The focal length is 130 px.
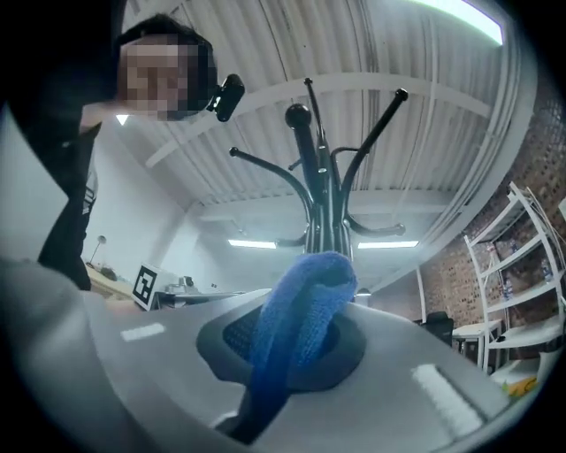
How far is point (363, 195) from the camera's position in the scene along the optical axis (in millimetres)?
1816

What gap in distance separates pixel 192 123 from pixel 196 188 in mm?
1320

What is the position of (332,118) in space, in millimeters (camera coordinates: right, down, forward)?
(510, -1142, 1180)

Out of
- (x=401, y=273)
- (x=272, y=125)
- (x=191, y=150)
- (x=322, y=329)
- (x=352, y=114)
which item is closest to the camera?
(x=322, y=329)

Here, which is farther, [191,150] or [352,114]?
[191,150]

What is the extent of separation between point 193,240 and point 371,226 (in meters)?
3.805

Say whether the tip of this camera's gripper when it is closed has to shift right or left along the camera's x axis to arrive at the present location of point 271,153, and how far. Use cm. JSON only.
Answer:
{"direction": "left", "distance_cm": 17.7}

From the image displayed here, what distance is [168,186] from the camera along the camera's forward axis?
6.445 ft

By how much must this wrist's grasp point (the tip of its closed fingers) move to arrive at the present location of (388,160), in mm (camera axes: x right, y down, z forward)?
(1357, -876, 1281)

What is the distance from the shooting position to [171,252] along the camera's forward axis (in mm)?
2095

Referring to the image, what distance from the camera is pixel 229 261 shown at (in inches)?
151.60

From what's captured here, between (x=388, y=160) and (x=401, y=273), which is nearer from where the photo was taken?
(x=388, y=160)

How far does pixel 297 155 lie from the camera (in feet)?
5.388

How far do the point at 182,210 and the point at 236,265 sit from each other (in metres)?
2.440

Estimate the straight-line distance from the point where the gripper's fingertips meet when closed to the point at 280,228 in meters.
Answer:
3.051

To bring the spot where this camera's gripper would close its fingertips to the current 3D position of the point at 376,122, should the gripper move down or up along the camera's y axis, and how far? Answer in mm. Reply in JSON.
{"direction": "up", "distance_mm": 1159}

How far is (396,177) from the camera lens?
1.538 m

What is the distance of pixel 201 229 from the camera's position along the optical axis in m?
2.792

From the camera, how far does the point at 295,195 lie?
7.259 ft

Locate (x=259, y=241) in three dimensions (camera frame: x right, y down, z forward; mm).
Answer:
(-503, 363, 2630)

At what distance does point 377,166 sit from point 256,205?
200.2 cm

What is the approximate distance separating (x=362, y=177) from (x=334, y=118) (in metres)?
0.907

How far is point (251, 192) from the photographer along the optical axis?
2.354 meters

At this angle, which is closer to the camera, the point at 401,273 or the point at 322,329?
the point at 322,329

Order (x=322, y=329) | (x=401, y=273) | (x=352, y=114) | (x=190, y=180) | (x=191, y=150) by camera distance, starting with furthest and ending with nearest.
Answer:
(x=401, y=273) > (x=190, y=180) > (x=191, y=150) > (x=352, y=114) > (x=322, y=329)

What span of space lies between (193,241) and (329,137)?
3144mm

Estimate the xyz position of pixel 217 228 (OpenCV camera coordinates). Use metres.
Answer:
(-1.756, 0.128, 3.306)
